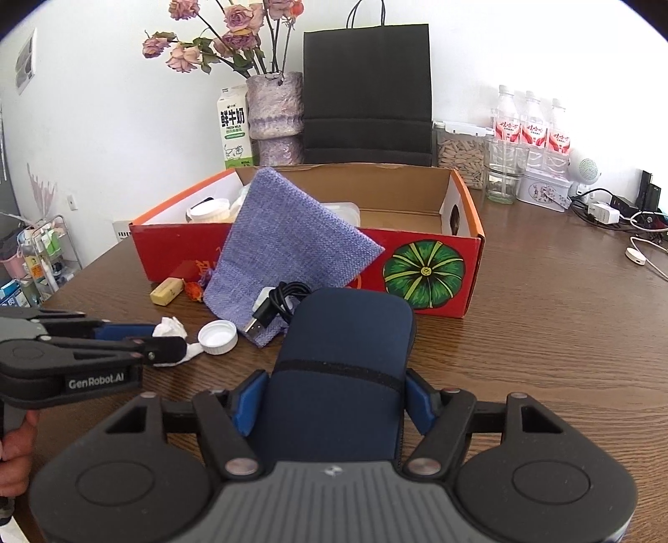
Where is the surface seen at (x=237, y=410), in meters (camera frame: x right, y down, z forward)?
(-0.032, 0.036, 0.094)

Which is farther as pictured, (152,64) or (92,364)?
(152,64)

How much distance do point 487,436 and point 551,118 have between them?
653 mm

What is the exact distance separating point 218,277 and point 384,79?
479 millimetres

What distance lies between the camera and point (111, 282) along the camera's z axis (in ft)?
1.044

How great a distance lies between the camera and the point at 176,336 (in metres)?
0.198

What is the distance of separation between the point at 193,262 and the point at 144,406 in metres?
0.218

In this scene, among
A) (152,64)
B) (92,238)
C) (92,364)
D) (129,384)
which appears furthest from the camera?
(92,238)

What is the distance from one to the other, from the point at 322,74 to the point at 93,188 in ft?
3.758

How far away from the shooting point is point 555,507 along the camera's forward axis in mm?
35

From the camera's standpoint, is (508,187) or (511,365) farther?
(508,187)

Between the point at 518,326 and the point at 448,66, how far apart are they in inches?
22.88

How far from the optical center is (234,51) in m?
0.477

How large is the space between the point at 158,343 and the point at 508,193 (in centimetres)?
55.5

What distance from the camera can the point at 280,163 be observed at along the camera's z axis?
62.5cm

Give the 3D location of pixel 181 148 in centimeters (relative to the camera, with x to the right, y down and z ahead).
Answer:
(-46.7, -46.6, 78.1)

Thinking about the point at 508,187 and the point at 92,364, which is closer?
the point at 92,364

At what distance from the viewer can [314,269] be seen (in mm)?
229

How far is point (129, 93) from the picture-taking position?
69.5 cm

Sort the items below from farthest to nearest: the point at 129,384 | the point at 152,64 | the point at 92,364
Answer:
the point at 152,64
the point at 129,384
the point at 92,364

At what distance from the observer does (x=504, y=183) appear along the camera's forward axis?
0.465 m

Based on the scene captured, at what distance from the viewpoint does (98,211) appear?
105.3cm

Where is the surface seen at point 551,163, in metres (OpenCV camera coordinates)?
(0.449, -0.286, 0.481)
